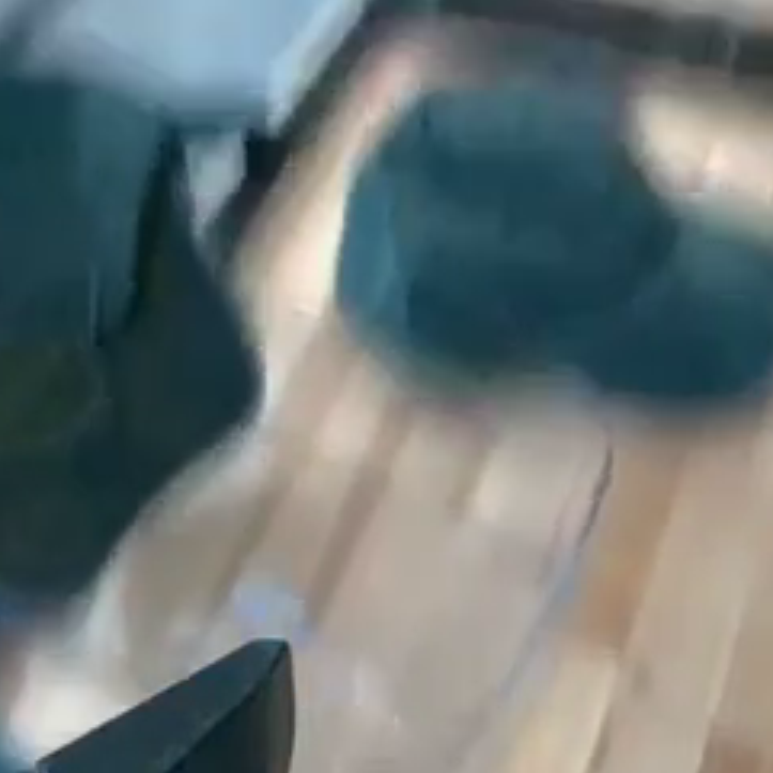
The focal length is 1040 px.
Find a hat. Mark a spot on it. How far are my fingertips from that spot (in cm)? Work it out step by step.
Where the fingertips would meet: at (600, 703), depth ≈ 11.0 cm
Hat: at (530, 267), depth ≈ 48.6 cm
Forward = object depth − fingertip depth = 48.6 − 11.0 = 37.6 cm
Right of the fingertips ≈ 0.2 cm
Down from the fingertips ≈ -13.8 cm
Distance = √(forward² + right² + down²) = √(37.6² + 0.2² + (-13.8)²) = 40.1 cm
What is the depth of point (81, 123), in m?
0.396
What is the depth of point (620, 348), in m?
0.509
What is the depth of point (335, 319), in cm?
56.3
